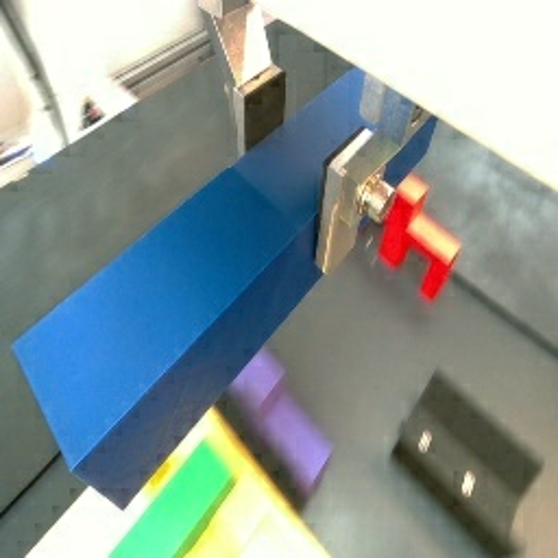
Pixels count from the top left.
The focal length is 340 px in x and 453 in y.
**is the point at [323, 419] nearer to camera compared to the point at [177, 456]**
Nope.

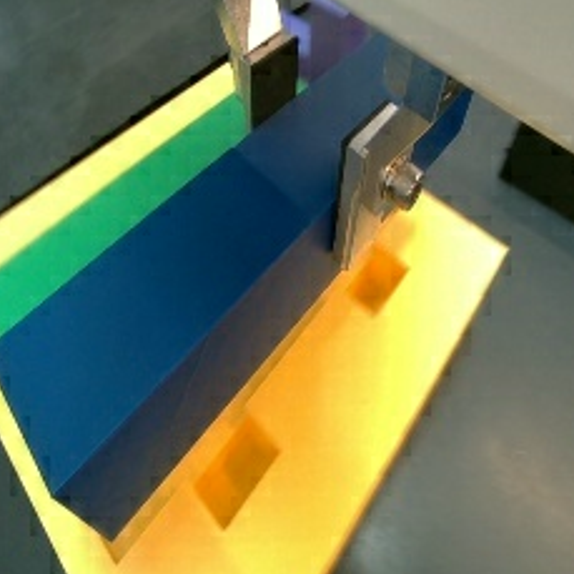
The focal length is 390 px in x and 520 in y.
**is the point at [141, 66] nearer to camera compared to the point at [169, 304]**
Nope.

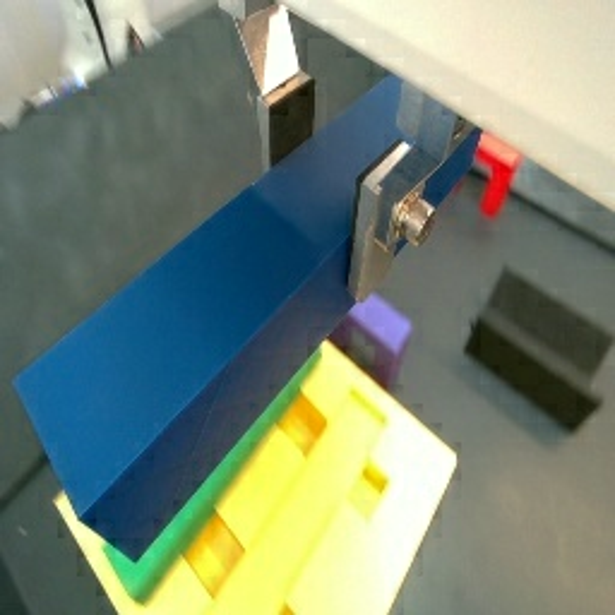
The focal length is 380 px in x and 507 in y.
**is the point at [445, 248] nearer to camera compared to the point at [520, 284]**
Nope.

